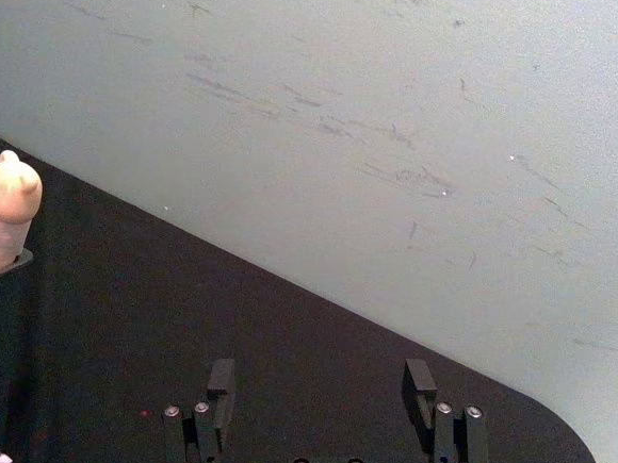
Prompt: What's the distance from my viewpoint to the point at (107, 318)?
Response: The point at (107, 318) lies at roughly 30.9 cm from the camera.

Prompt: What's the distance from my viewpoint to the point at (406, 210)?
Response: The point at (406, 210) lies at roughly 40.0 cm from the camera.

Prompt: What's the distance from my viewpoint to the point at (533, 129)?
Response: The point at (533, 129) lies at roughly 35.1 cm from the camera.

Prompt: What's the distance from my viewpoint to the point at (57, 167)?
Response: The point at (57, 167) lies at roughly 48.7 cm from the camera.

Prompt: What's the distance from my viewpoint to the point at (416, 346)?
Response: The point at (416, 346) lies at roughly 42.4 cm from the camera.

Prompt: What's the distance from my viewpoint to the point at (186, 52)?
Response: The point at (186, 52) lies at roughly 40.3 cm from the camera.

